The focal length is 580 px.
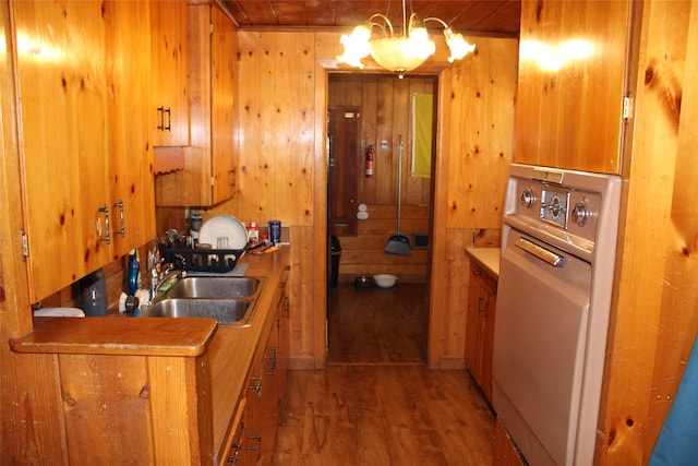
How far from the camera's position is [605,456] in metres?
1.59

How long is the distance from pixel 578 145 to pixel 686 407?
75cm

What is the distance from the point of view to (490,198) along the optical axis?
13.2ft

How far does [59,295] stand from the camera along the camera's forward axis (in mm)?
2053

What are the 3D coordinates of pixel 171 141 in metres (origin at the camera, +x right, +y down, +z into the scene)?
(-0.77, -0.40, 2.51)

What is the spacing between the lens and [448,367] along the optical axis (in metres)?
4.18

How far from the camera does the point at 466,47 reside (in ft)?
8.36

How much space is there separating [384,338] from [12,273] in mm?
3930

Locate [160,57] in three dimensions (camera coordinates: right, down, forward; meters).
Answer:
(-0.74, -0.69, 2.27)

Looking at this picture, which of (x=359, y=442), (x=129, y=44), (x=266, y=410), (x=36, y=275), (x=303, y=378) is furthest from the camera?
(x=303, y=378)

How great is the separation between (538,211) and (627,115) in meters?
0.53

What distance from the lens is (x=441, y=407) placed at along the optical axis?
359 cm

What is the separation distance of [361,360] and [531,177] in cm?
269

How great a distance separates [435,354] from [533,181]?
8.03 feet

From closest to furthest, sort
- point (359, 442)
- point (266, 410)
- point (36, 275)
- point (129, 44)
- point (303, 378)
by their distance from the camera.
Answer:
point (36, 275) < point (129, 44) < point (266, 410) < point (359, 442) < point (303, 378)

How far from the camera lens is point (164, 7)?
231 cm

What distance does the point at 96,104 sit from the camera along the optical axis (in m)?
1.39

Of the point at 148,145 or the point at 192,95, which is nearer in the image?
the point at 148,145

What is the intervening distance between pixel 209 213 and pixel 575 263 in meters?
2.86

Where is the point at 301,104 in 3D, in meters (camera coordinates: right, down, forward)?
(-0.32, -0.87, 3.90)

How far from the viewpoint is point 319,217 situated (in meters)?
4.00

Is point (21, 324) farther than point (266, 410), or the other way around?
point (266, 410)
